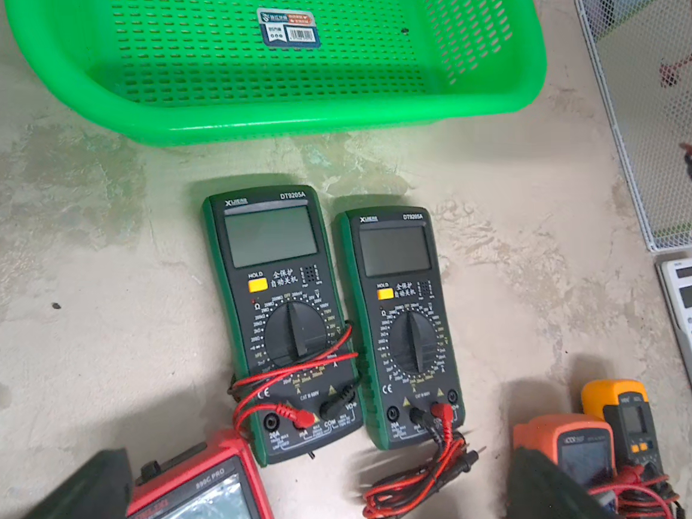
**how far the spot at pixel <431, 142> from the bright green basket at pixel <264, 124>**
21.7 cm

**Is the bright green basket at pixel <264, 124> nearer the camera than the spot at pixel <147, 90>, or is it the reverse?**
the bright green basket at pixel <264, 124>

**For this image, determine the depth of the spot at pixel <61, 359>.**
23.4 cm

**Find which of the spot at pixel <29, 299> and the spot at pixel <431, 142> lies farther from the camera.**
the spot at pixel <431, 142>

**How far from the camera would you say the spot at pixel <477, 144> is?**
41.8 cm

